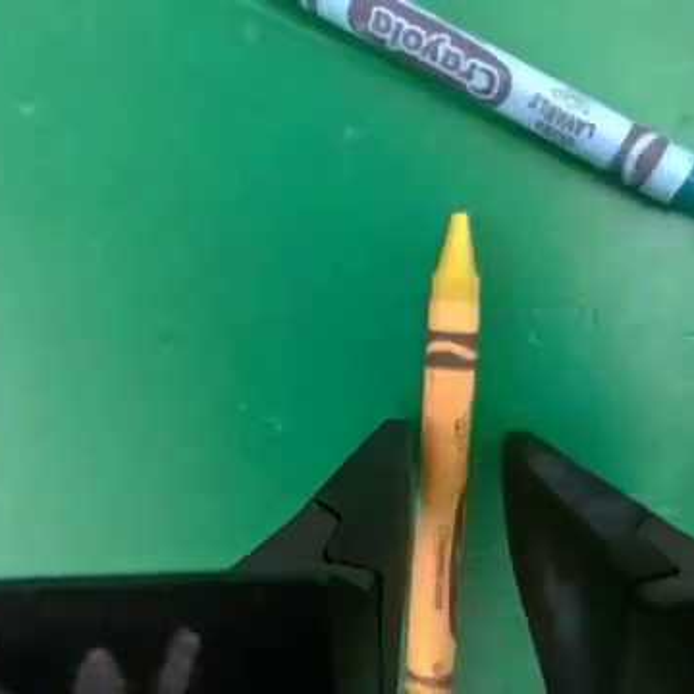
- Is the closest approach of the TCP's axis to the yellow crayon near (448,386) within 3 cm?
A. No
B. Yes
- B.
